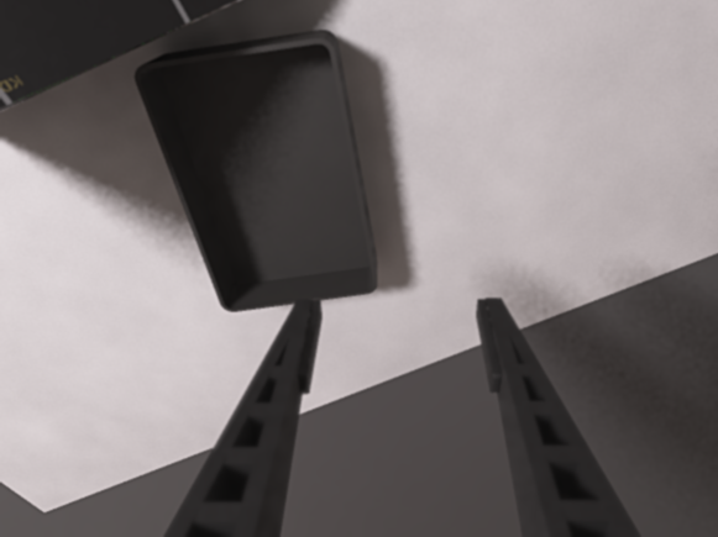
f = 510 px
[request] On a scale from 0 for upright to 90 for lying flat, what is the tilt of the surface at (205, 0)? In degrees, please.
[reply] ~57°.
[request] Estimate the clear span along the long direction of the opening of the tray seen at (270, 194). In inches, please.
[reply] ~3.5 inches.
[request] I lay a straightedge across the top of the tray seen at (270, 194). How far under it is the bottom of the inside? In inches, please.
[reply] ~0.7 inches.
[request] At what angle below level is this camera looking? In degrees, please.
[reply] ~57°.
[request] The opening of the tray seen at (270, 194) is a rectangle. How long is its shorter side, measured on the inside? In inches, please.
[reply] ~2.3 inches.
